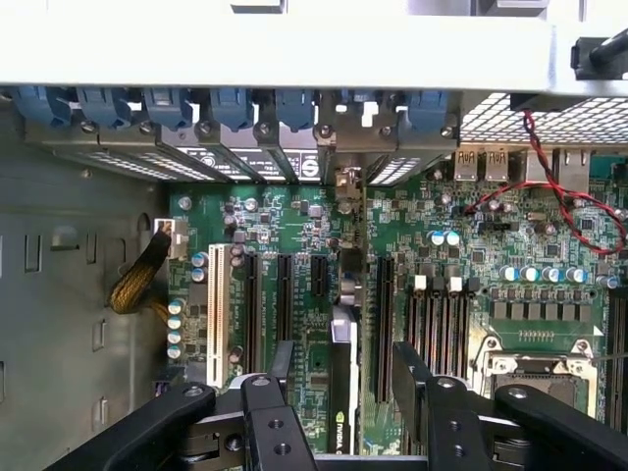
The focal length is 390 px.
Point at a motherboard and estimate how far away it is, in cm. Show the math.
Pixel: (500, 299)
Edge pixels: (170, 314), (618, 314)
Apparent size = 618 - 170 = 448 px
Actual size ~ 27.6 cm
Distance from the camera = focal length * actual size / apparent size = 390 * 27.6 / 448 = 24.0 cm
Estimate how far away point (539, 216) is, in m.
0.24
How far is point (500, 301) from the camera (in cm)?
23.6
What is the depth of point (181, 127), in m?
0.13
